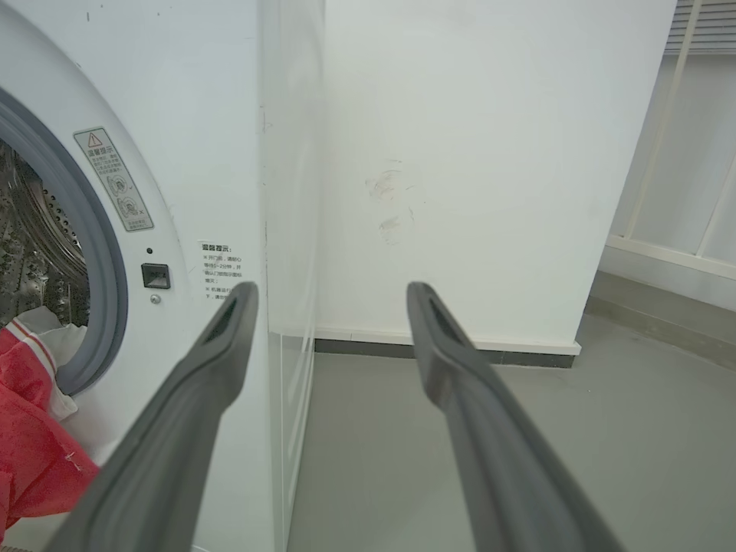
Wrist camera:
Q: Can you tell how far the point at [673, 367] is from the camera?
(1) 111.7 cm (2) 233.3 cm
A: 1
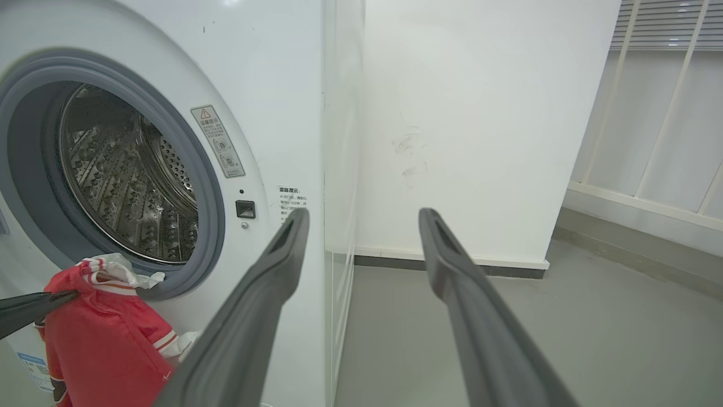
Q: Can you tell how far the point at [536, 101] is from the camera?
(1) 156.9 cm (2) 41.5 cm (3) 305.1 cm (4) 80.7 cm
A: 4
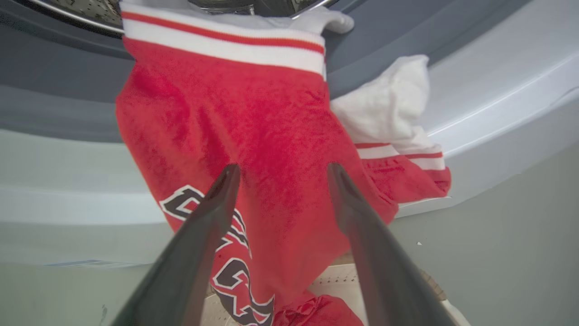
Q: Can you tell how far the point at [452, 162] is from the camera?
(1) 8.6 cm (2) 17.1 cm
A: 2
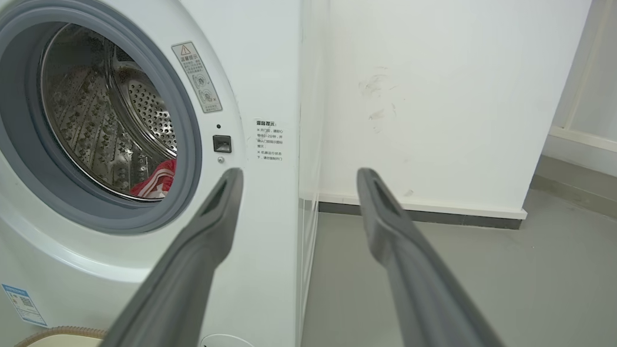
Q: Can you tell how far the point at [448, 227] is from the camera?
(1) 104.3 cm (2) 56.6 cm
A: 1
